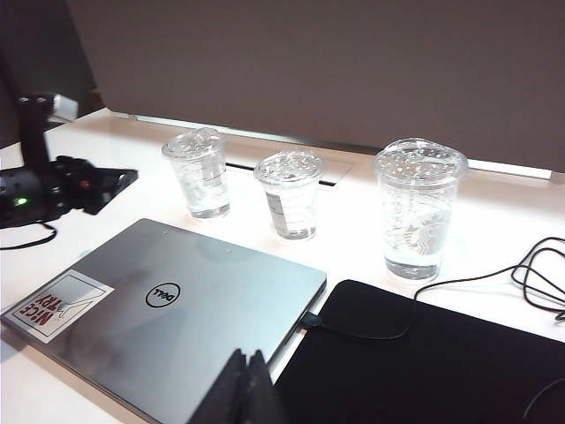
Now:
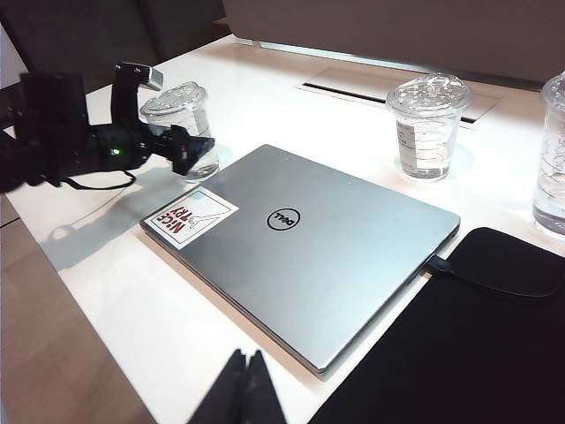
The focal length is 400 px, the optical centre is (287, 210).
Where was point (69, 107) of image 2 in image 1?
moved
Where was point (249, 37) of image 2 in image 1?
[124, 111]
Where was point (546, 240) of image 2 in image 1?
[398, 286]
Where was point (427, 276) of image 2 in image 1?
[303, 332]
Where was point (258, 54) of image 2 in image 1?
[134, 127]
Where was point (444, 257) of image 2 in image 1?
[316, 312]
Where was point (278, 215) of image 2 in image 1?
[157, 292]
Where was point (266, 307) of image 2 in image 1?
[146, 393]
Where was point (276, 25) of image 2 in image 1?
[150, 100]
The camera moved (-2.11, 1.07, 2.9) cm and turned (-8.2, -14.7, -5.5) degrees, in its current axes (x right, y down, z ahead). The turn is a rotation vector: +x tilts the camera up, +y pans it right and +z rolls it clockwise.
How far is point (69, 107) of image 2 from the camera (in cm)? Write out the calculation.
Match in image 1: it moved, so can't triangulate
Depth ≈ 42.0 cm
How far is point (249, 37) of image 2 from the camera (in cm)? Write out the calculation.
Match in image 1: (124, 111)
Lens distortion: small
Corrected for the turn = (124, 111) rotated by (8.2, 14.7, 5.5) degrees = (242, 46)
Parallax in y = 46 − 37 = 9 px, too small to triangulate
Depth ≈ 109.4 cm
